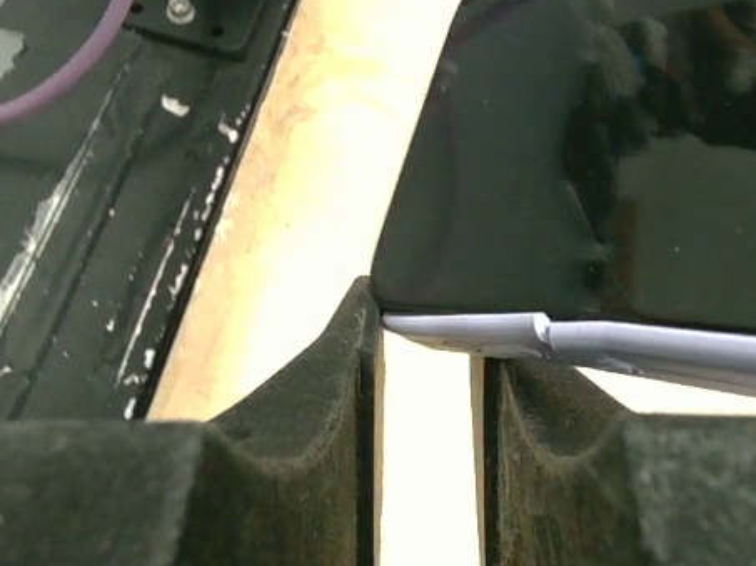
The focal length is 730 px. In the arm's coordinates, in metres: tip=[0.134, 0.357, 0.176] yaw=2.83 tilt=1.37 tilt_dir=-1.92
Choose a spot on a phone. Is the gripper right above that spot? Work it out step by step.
Phone: pixel (755, 191)
Spot straight below the gripper: (433, 293)
Gap right in the picture ~ 0.015 m
Gap up in the picture ~ -0.023 m (measured parallel to the ground, though from here the point appears above the landing spot)
Picture right, in the arm's axes = (cos(yaw), sin(yaw)) = (cos(2.83), sin(2.83)) = (-0.952, 0.307)
Picture up, in the arm's axes = (-sin(yaw), cos(yaw)) = (-0.307, -0.952)
Move = gap right * picture right + gap up * picture up = 0.015 * (-0.952, 0.307) + (-0.023) * (-0.307, -0.952) = (-0.007, 0.027) m
Target = tip + move = (0.134, 0.357) + (-0.007, 0.027) = (0.127, 0.384) m
Length of the move = sqrt((-0.007)**2 + 0.027**2) = 0.028 m
Lined up (within 0.02 m)? 0.028 >= 0.02, so no
